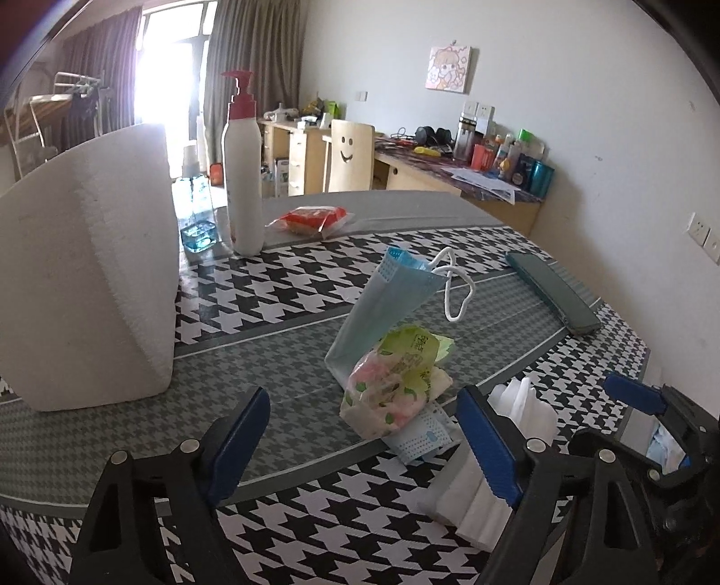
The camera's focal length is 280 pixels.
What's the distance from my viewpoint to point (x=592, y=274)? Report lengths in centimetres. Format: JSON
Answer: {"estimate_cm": 79.7}
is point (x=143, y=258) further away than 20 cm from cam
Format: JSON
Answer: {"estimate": false}
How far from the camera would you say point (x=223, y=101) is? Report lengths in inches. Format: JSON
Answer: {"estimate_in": 88.0}
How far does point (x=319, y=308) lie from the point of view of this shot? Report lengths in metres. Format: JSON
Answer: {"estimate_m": 0.232}
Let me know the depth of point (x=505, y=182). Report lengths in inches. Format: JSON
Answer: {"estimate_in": 35.4}
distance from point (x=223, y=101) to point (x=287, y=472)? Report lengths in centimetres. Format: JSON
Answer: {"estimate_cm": 368.8}
